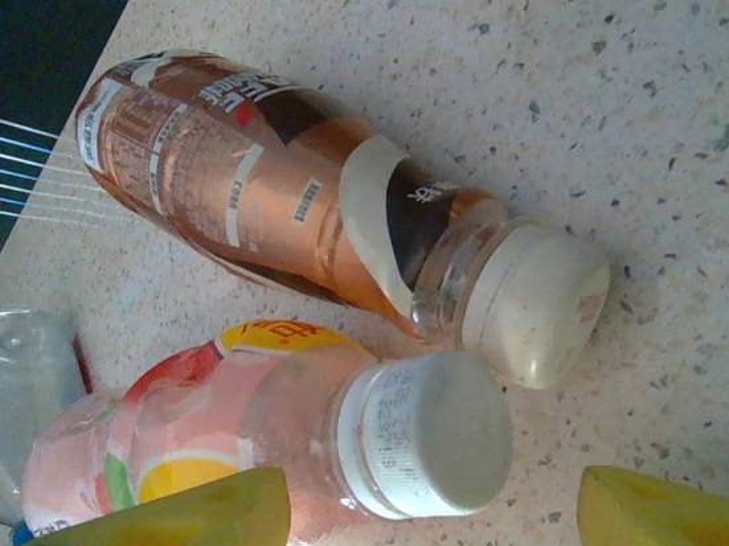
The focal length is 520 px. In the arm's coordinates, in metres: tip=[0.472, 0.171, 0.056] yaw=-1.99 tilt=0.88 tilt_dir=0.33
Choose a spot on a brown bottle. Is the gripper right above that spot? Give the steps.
Brown bottle: pixel (254, 167)
Going straight down, the gripper lands at: (433, 493)
Offset right in the image ~ -0.043 m
Offset up in the image ~ 0.070 m
Image right, in the arm's axes = (cos(yaw), sin(yaw)) = (cos(-1.99), sin(-1.99)) = (-0.407, -0.913)
Image up, in the arm's axes = (-sin(yaw), cos(yaw)) = (0.913, -0.407)
Move = offset right * image right + offset up * image up = -0.043 * (-0.407, -0.913) + 0.070 * (0.913, -0.407) = (0.081, 0.011) m
Target = tip + move = (0.472, 0.171) + (0.081, 0.011) = (0.553, 0.182) m
Distance to move = sqrt(0.081**2 + 0.011**2) = 0.082 m
Lined up (within 0.02 m)? 0.082 >= 0.02, so no
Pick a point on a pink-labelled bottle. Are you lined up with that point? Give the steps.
Pink-labelled bottle: pixel (377, 442)
Going straight down, the gripper lands at: (433, 493)
Offset right in the image ~ -0.003 m
Offset up in the image ~ 0.010 m
Image right, in the arm's axes = (cos(yaw), sin(yaw)) = (cos(-1.99), sin(-1.99)) = (-0.407, -0.913)
Image up, in the arm's axes = (-sin(yaw), cos(yaw)) = (0.913, -0.407)
Move = offset right * image right + offset up * image up = -0.003 * (-0.407, -0.913) + 0.010 * (0.913, -0.407) = (0.010, -0.001) m
Target = tip + move = (0.472, 0.171) + (0.010, -0.001) = (0.482, 0.170) m
Distance to move = sqrt(0.010**2 + (-0.001)**2) = 0.010 m
Lined up (within 0.02 m)? 0.010 < 0.02, so yes
